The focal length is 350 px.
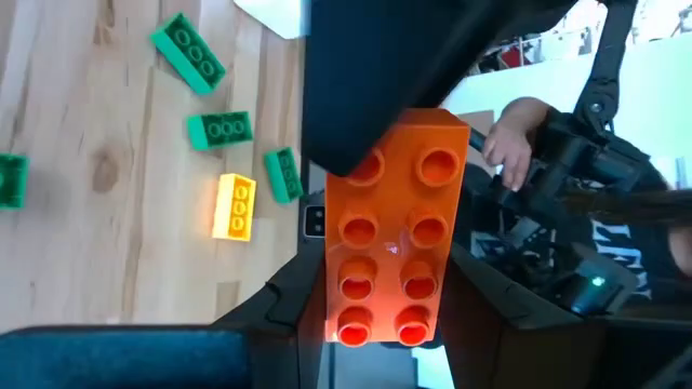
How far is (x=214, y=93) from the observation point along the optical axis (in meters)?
0.361

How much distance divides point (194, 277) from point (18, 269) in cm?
13.1

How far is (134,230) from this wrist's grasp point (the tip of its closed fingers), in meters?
0.253

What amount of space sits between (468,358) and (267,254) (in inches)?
14.52

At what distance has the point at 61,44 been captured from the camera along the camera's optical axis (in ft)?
0.797

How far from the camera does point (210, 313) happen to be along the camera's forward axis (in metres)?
0.346

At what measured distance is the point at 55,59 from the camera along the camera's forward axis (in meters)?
0.240

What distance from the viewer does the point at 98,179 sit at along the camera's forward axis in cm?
26.1

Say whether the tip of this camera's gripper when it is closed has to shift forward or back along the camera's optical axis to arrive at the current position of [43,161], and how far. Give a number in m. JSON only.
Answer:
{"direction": "forward", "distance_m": 0.122}

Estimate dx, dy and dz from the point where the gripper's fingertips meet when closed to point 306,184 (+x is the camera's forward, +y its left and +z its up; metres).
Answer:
(0.386, 0.069, 0.038)

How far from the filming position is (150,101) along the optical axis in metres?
0.299

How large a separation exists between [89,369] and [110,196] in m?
0.282

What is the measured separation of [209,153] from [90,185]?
114 mm

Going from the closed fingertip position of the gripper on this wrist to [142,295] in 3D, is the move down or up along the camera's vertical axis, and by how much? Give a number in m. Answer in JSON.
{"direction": "down", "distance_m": 0.062}

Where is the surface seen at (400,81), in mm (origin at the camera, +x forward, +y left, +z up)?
(66, -10, 22)

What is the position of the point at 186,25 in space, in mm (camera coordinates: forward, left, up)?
(310, 144, 154)

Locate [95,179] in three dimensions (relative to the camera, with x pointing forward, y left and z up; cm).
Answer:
(25.9, 18.9, 1.3)

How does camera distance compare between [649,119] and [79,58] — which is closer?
[79,58]

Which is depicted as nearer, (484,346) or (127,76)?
(484,346)

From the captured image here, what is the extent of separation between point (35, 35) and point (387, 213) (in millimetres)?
285

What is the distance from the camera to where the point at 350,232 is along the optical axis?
0.085 meters

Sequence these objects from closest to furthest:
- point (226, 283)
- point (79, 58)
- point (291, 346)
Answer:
point (291, 346) → point (79, 58) → point (226, 283)

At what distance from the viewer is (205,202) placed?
347 mm

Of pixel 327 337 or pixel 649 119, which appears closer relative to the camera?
pixel 327 337

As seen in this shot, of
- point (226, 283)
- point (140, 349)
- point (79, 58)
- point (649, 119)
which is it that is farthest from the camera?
point (649, 119)

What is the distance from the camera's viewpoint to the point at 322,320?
0.089 m

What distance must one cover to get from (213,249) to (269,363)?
335 mm
